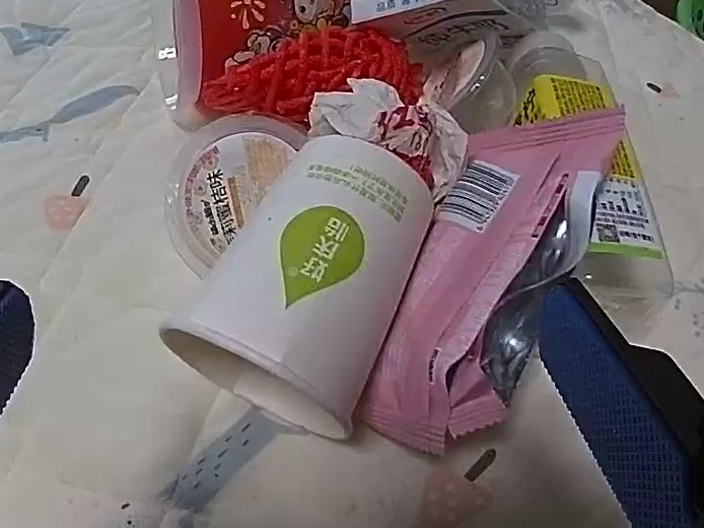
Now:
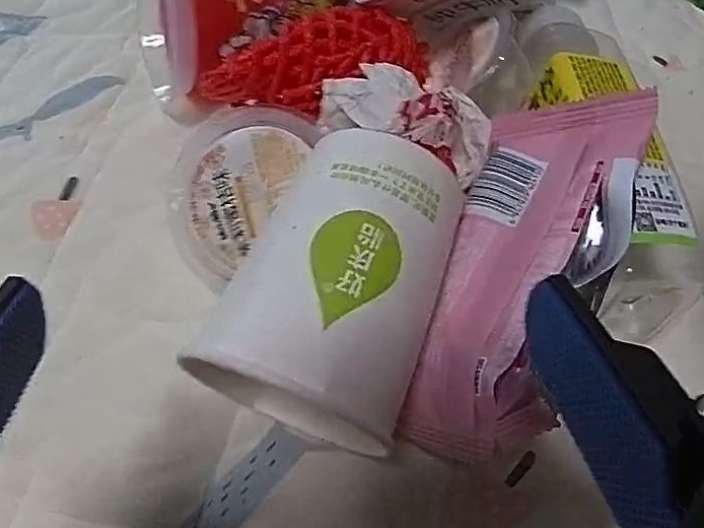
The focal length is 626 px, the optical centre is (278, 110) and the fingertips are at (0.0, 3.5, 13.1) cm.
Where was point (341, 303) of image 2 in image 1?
[303, 286]
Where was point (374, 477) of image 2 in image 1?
[339, 461]
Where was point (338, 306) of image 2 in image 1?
[300, 288]
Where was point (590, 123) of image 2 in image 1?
[563, 139]
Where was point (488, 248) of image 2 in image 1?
[455, 251]
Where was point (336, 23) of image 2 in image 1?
[329, 41]
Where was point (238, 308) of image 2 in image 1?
[214, 287]
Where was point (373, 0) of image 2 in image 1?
[367, 21]
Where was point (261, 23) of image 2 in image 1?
[263, 40]
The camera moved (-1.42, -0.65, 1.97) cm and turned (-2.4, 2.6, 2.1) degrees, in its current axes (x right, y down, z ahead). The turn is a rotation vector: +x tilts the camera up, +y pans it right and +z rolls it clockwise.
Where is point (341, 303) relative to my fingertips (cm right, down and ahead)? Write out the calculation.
Match in image 1: (303, 286)
Lens distortion: small
Corrected for the turn = (303, 286) rotated by (2.4, -2.6, -2.1) degrees = (280, 257)
Shift in x = 280 - 341 = -61 px
Pixels from centre = 280 - 278 = 2 px
Depth = (focal length * move right - pixels from centre * move ahead) / shift = (626 * (-1.42) - 2 * 1.97) / (-61) = (-888.92 - 3.94) / (-61) = -892.86 / (-61) = 14.6 cm
Right of the camera ~ 1.5 cm
Down from the camera ~ 4.7 cm
Offset = (right, down, depth) - fingertips = (1.5, 4.7, 14.6) - (0.0, 3.5, 13.1) = (1.5, 1.2, 1.5) cm
Between the fingers? maybe
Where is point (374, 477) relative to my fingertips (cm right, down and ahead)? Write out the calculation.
Match in image 1: (339, 461)
Lens distortion: significant, but it mostly cancels in the depth
Corrected for the turn = (339, 461) rotated by (2.4, -2.6, -2.1) degrees = (321, 424)
Shift in x = 321 - 374 = -53 px
Pixels from centre = 321 - 278 = 43 px
Depth = (focal length * move right - pixels from centre * move ahead) / shift = (626 * (-1.42) - 43 * 1.97) / (-53) = (-888.92 - 84.71) / (-53) = -973.63 / (-53) = 18.4 cm
Right of the camera ~ 3.3 cm
Down from the camera ~ 12.4 cm
Offset = (right, down, depth) - fingertips = (3.3, 12.4, 18.4) - (0.0, 3.5, 13.1) = (3.3, 8.9, 5.3) cm
Between the fingers? no
